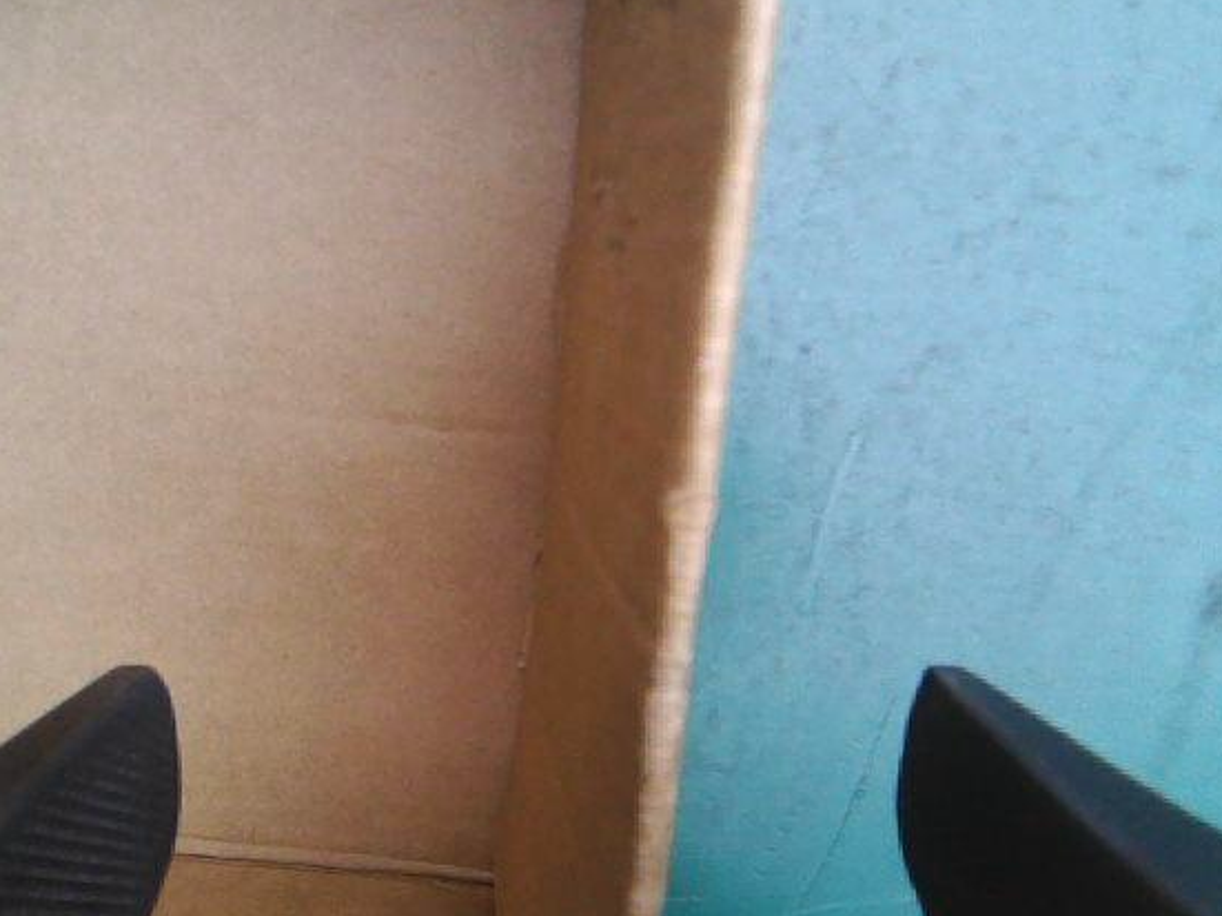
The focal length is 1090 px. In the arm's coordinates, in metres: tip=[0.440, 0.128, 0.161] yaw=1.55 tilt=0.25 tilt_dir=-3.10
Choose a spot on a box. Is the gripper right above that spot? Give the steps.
Box: at (227, 380)
Where the gripper would land: (536, 601)
Offset right in the image ≈ -0.055 m
Offset up in the image ≈ 0.036 m
Image right, in the arm's axes = (cos(yaw), sin(yaw)) = (cos(1.55), sin(1.55)) = (0.021, 1.000)
Image up, in the arm's axes = (-sin(yaw), cos(yaw)) = (-1.000, 0.021)
Move = offset right · image right + offset up · image up = -0.055 · (0.021, 1.000) + 0.036 · (-1.000, 0.021) = (-0.037, -0.054) m
Target = tip + move = (0.440, 0.128) + (-0.037, -0.054) = (0.403, 0.074) m
Distance to move = √((-0.037)² + (-0.054)²) = 0.065 m
Lined up (within 0.02 m)? 0.065 ≥ 0.02, so no
